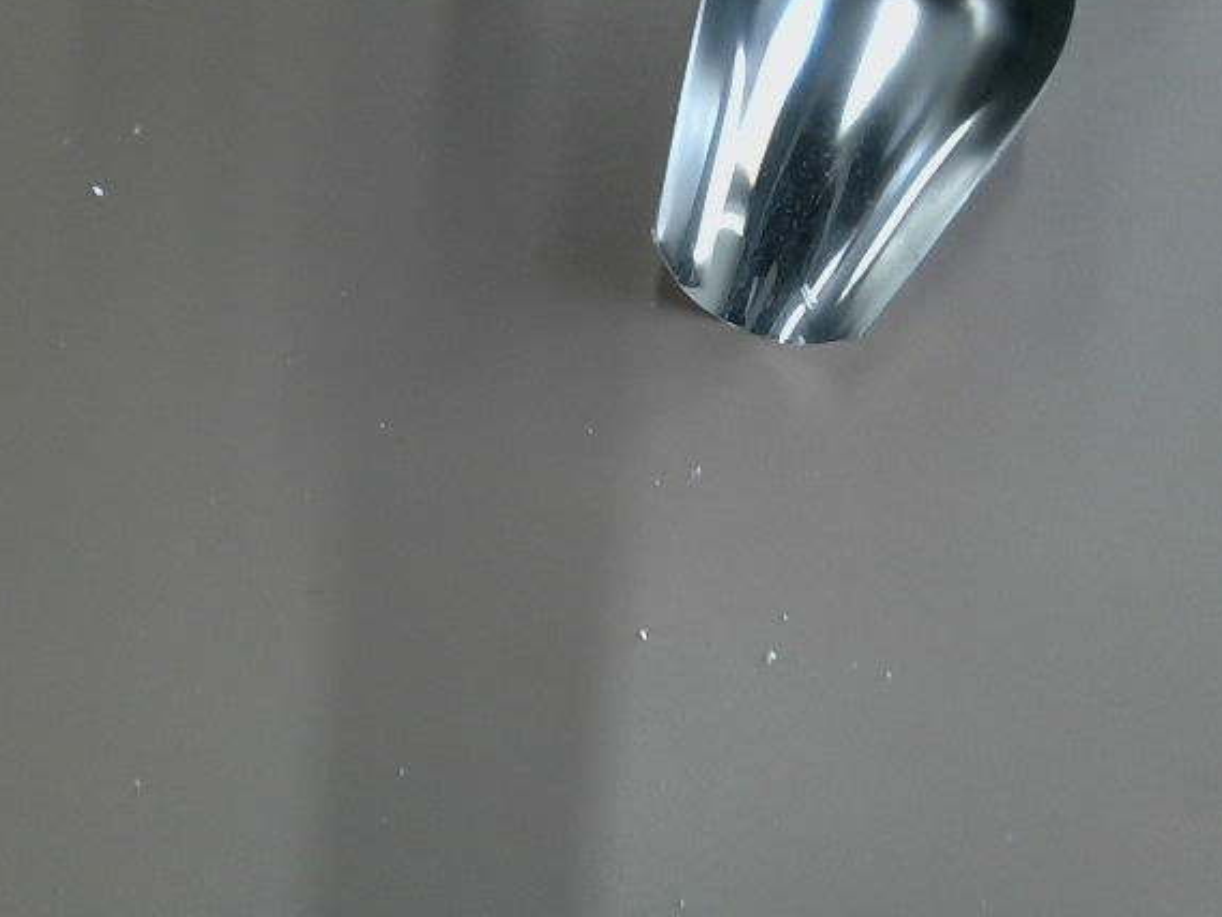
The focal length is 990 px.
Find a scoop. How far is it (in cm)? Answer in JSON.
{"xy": [879, 37], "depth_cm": 27.9}
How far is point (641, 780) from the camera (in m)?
0.315
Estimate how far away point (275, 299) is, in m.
0.316
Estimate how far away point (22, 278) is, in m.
0.321
